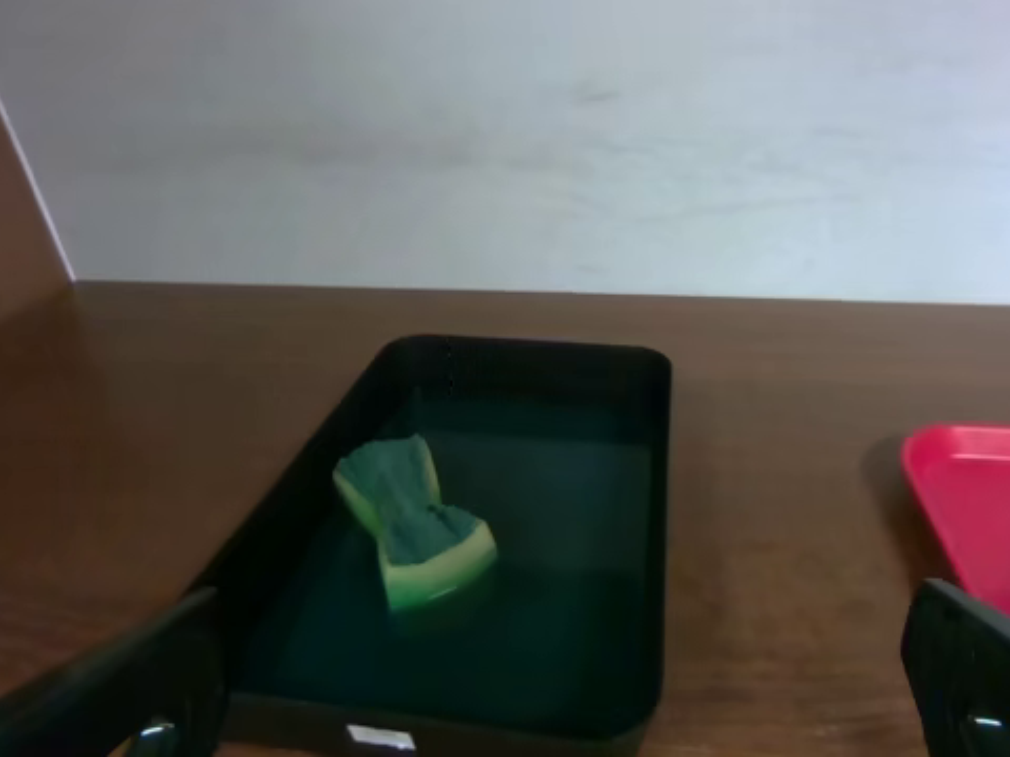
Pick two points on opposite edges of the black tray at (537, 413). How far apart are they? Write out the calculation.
Actual size ~ 19.5 cm
Edge pixels: (231, 539), (662, 553)
Apparent size = sqrt((662 - 231)**2 + (553 - 539)**2) = 431 px
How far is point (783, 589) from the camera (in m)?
0.32
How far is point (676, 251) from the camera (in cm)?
59.8
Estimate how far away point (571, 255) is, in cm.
60.7
